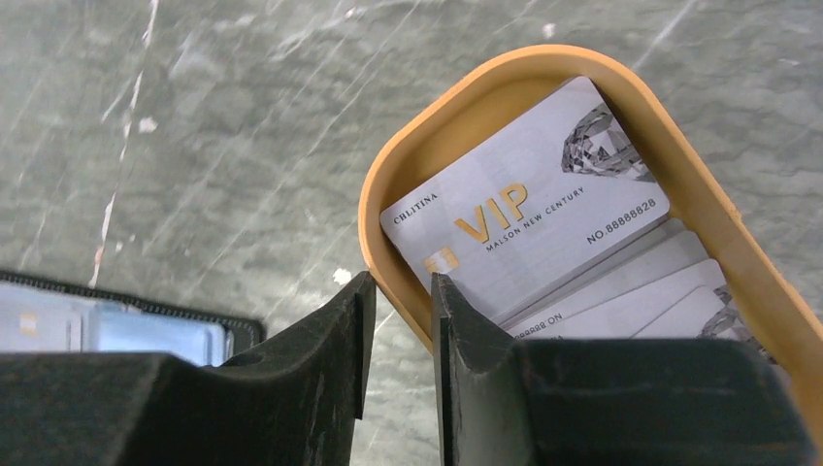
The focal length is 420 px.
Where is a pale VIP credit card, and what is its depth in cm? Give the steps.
Location: (549, 196)
Edge pixels: (423, 285), (629, 141)
Span in the image = sqrt((629 - 423)**2 + (285 - 141)**2) = 251 px
True span ~ 8.4 cm
Distance from the camera = focal length * true span / span in the image = 420 * 8.4 / 251 = 14.1 cm
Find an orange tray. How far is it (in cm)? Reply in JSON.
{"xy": [518, 78], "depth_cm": 14.3}
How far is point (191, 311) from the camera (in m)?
0.20
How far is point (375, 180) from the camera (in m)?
0.14
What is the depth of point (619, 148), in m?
0.14
